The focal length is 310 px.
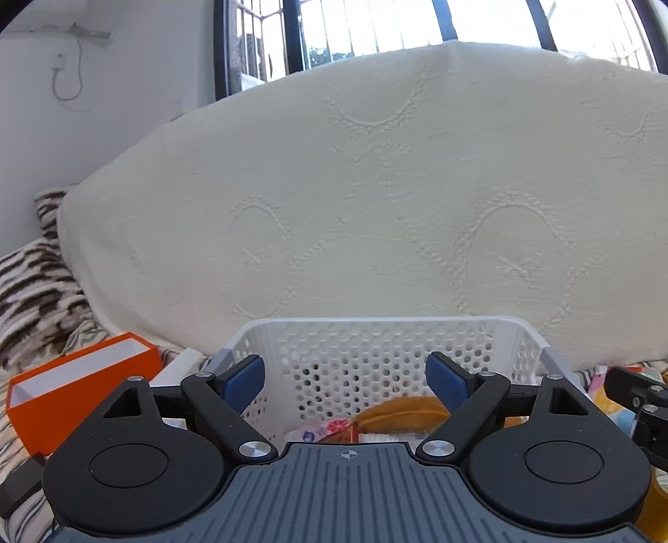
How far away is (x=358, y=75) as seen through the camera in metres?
0.397

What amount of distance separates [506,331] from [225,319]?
17.92 inches

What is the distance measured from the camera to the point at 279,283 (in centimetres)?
47.8

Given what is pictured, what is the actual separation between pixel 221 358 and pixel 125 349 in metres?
0.387

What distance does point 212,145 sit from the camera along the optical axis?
497 millimetres

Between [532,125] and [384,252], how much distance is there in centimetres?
27.5

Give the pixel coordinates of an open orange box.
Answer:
(79,384)

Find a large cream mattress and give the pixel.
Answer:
(376, 201)

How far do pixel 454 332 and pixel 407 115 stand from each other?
292 millimetres

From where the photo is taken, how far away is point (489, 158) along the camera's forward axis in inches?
13.81

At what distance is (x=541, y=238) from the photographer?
13.28 inches

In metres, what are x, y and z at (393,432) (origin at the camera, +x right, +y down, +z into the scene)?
(0.057, 0.175, 0.326)

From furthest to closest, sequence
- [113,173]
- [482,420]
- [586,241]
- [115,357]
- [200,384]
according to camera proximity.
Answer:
1. [113,173]
2. [115,357]
3. [586,241]
4. [200,384]
5. [482,420]

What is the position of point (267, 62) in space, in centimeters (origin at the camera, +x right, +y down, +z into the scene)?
(-36.4, -103.9, 117.6)

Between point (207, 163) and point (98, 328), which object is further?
point (98, 328)

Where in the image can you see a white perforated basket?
(376,347)

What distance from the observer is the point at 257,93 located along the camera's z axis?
455mm

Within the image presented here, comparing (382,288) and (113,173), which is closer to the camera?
(382,288)

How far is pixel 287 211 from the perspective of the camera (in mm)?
457

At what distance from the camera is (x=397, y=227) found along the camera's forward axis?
0.406m

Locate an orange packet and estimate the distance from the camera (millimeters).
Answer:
(401, 412), 327 millimeters
